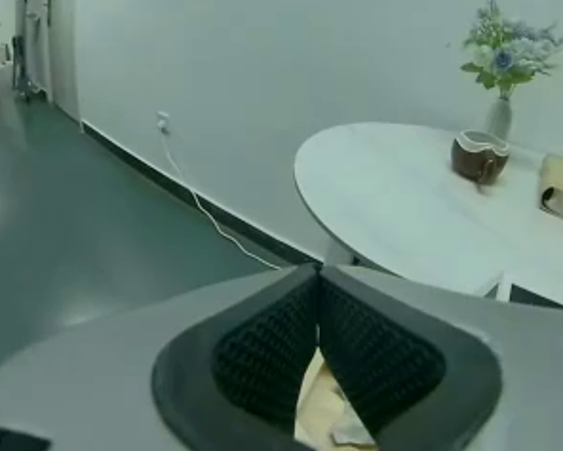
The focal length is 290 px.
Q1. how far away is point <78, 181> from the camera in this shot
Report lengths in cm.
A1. 157.6 centimeters, roughly.

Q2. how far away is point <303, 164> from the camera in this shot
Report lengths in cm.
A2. The depth is 43.3 centimeters.

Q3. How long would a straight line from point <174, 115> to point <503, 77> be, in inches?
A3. About 53.1 inches apart.

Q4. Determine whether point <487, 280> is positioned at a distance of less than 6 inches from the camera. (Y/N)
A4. N.

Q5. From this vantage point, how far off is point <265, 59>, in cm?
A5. The camera is 88.2 centimeters from point <265, 59>.

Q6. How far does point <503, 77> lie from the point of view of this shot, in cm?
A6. About 40.2 centimeters from the camera.

